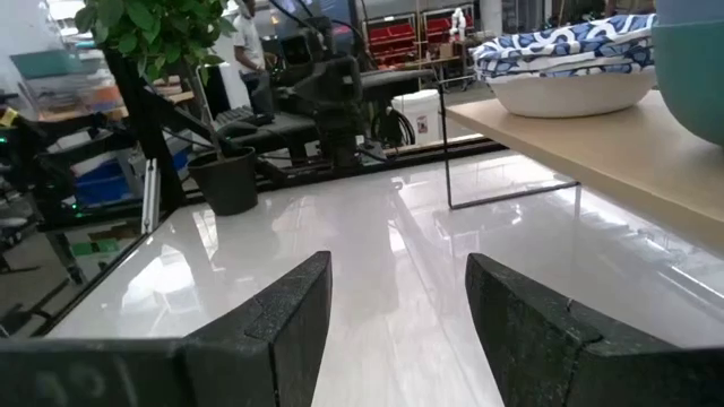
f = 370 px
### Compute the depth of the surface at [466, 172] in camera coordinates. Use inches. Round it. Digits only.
26

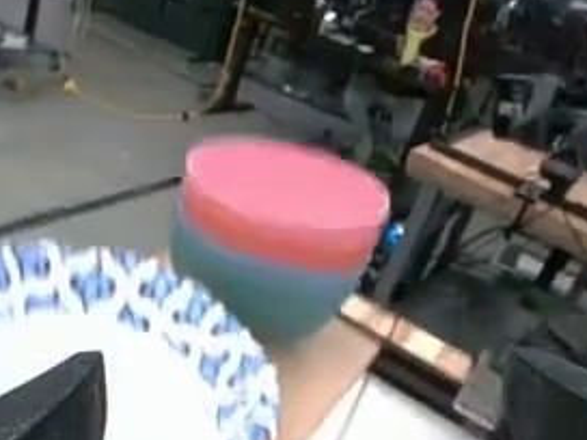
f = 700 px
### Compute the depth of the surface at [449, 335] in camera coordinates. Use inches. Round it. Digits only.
111

